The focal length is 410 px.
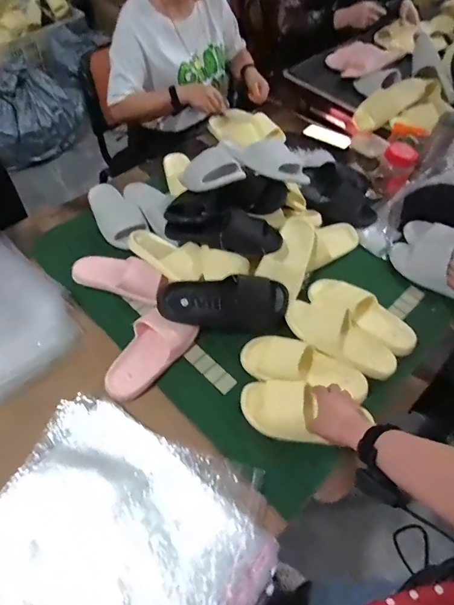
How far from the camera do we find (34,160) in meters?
2.414

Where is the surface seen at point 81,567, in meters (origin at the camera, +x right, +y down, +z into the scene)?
(-0.220, 0.403, 0.619)

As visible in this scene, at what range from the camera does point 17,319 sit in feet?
2.640

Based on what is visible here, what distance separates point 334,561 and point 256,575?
2.490 feet

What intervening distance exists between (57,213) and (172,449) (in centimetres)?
74.9

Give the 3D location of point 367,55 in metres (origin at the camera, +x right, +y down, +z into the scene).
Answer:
(0.506, -0.885, 1.462)

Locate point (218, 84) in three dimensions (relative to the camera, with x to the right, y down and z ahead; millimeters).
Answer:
(-30, -809, 1510)

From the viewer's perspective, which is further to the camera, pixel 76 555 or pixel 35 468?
pixel 35 468

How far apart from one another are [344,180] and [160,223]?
1.802 feet

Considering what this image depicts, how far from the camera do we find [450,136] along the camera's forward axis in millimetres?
1218

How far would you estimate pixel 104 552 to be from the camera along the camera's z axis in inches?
24.81

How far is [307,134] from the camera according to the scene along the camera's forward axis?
152.0cm

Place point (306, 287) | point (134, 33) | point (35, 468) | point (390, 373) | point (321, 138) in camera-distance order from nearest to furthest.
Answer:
point (35, 468)
point (390, 373)
point (306, 287)
point (134, 33)
point (321, 138)

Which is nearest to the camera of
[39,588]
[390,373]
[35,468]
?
[39,588]

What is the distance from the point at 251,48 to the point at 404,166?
164.7cm

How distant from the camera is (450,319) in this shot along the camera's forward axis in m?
1.013

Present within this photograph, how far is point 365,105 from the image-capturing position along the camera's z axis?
4.446 ft

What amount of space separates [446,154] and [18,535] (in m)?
1.429

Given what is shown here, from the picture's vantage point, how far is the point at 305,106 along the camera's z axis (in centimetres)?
156.9

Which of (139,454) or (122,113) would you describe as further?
(122,113)

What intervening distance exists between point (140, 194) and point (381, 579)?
131.2 centimetres

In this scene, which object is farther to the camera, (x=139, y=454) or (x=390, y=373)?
(x=390, y=373)

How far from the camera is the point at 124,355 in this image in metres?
0.834
